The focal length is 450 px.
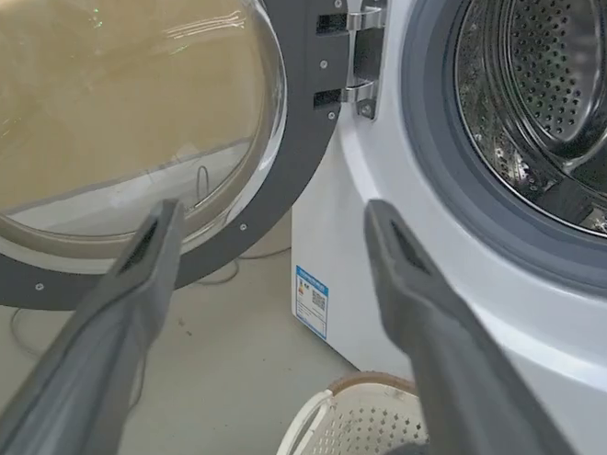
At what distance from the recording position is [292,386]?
0.692 metres

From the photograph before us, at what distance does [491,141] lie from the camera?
2.313ft

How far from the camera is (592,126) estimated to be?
0.691m

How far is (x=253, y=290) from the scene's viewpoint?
85.6 cm

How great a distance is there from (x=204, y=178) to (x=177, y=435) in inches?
16.03

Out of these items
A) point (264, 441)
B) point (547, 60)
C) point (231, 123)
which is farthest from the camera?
point (547, 60)

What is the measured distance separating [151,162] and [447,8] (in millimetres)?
292

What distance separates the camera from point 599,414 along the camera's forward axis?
0.425 metres

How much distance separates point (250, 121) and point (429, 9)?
0.191 metres

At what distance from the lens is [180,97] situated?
346 millimetres

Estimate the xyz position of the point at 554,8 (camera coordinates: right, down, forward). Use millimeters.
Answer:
(362, -316, 651)

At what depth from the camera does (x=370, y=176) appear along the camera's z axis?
0.530 meters

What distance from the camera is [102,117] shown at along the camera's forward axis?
0.332 m

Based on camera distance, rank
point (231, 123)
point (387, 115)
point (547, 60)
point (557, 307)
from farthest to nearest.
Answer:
point (547, 60) → point (387, 115) → point (557, 307) → point (231, 123)

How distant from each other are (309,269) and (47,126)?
16.69 inches

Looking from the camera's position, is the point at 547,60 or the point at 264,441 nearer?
the point at 264,441

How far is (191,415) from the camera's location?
646 mm

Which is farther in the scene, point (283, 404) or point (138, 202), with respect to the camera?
point (283, 404)

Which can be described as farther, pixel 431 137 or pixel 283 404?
pixel 283 404

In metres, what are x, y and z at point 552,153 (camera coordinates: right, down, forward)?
(0.393, -0.118, 0.740)

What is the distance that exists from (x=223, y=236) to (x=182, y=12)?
22.9 cm

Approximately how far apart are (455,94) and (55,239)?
40.6cm

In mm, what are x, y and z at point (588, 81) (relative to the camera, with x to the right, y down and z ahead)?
(411, -212, 666)
